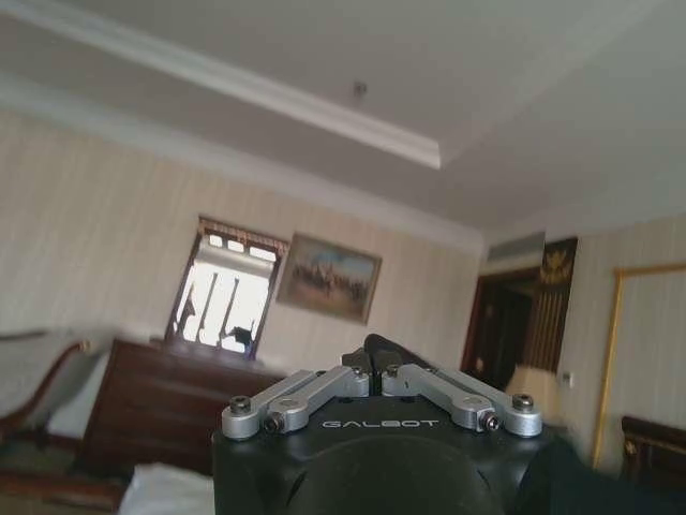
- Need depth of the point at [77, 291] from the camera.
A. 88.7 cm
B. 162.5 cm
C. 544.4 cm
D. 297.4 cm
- D.
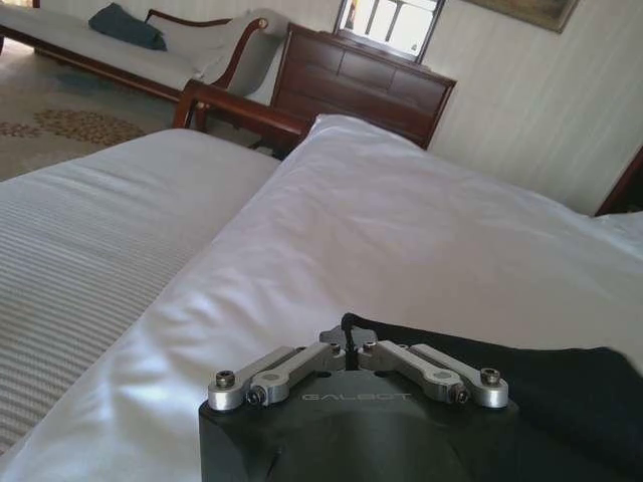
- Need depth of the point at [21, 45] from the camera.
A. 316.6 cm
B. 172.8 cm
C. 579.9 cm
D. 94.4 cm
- A.
